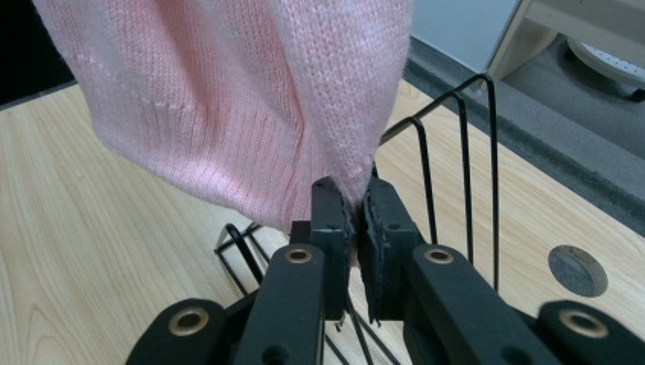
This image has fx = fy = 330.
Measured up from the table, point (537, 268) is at zero millimetres.
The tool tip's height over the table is one hundred eighty-six millimetres.
